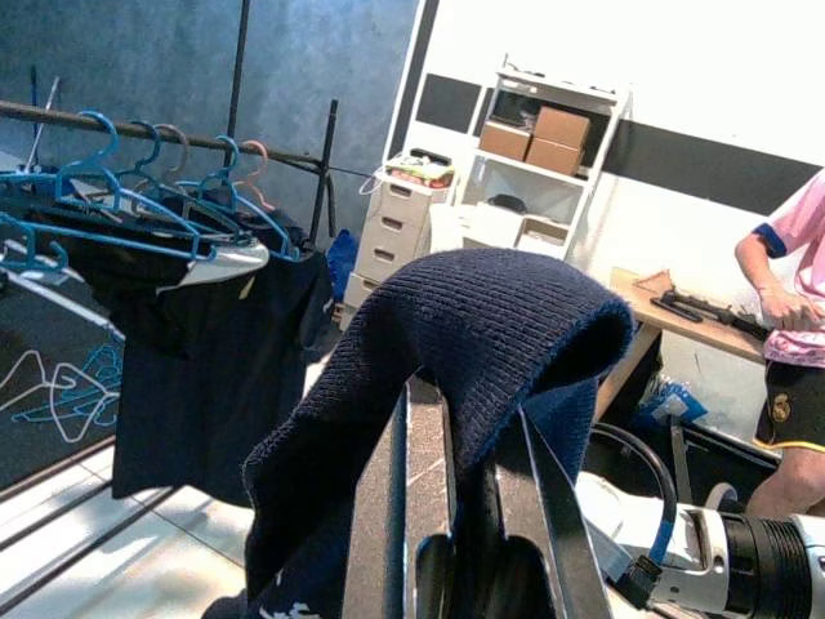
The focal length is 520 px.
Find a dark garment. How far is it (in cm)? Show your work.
Position in the image: (792, 422)
Opposite edges: (790, 446), (794, 365)
Size in pixels = √((794 - 790)² + (446 - 365)²) = 81 px
Actual size ≈ 15.6 cm
Depth = focal length · actual size / size in pixels = 520 · 15.6 / 81 = 100.1 cm
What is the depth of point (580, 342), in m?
0.094
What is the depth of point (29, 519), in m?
1.021
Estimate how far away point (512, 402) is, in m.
0.074
